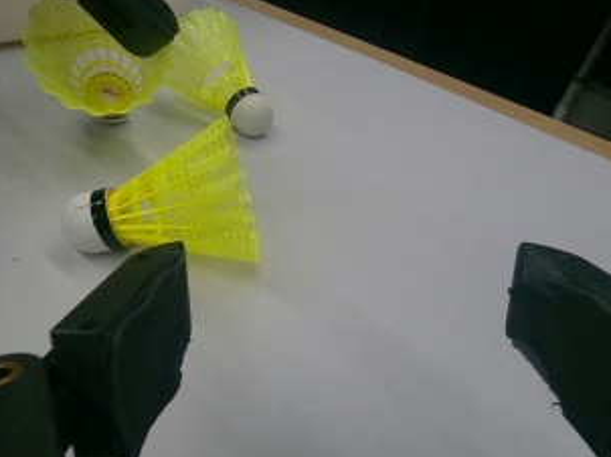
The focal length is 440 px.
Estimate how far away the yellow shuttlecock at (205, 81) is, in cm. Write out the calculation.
Real size ≈ 4.8 cm
Edges: (180, 92), (245, 64)
Size in the image = √((245 − 180)² + (92 − 64)²) = 71 px
Distance = focal length × real size ÷ size in the image = 440 × 4.8 ÷ 71 = 29.7 cm
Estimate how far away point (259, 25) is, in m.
0.464
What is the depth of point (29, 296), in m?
0.172
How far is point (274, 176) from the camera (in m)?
0.257
